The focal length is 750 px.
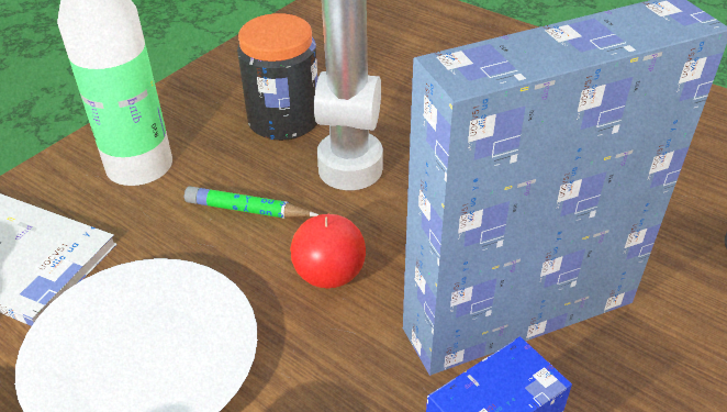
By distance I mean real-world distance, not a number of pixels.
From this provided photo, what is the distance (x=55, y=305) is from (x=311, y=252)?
237mm

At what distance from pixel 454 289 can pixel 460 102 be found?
0.571ft

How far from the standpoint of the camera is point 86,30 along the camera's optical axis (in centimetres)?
70.0

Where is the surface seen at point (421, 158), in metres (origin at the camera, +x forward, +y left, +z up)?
(0.524, -0.040, 0.033)

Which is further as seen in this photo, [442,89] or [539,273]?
[539,273]

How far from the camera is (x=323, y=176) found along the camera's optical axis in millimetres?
818

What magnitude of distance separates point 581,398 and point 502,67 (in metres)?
0.301

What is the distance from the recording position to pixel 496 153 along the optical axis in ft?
1.623

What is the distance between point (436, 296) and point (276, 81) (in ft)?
1.172

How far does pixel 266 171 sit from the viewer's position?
0.843 metres

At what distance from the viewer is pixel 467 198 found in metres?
0.512

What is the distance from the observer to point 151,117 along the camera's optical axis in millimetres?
790

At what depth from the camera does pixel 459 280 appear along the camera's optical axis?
0.569 metres

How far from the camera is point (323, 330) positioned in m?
0.678

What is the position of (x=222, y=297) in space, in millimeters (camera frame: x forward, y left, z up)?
(686, 129, -84)
